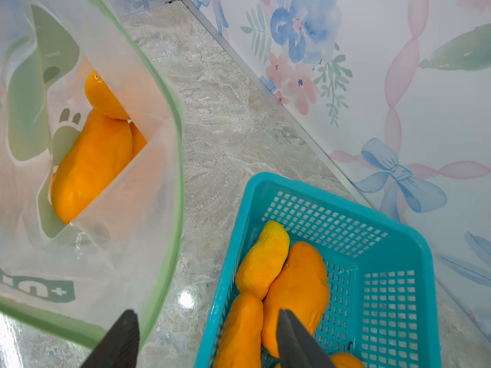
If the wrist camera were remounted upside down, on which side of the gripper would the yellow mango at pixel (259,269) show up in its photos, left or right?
Left
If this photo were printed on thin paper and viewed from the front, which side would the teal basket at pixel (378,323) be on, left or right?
Right
